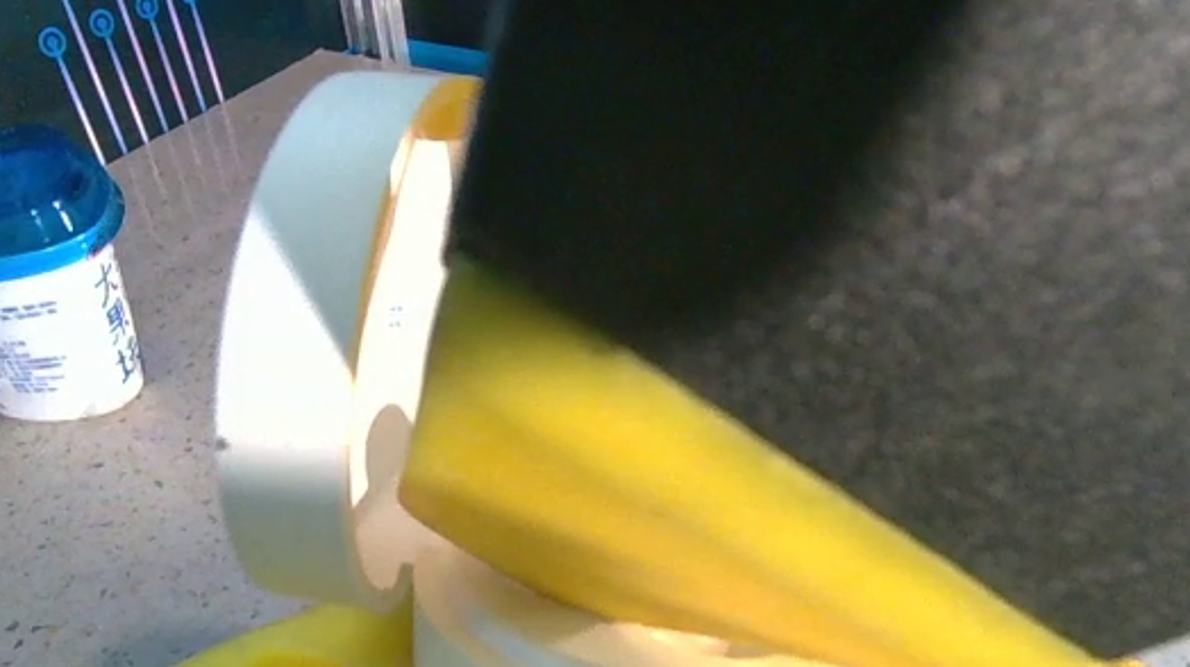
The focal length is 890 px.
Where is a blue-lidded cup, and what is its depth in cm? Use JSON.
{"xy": [26, 300], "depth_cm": 35.0}
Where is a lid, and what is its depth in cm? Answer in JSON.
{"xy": [21, 203], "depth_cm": 34.7}
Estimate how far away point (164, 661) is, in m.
0.308
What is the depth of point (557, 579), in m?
0.055
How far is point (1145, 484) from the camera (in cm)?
3.4
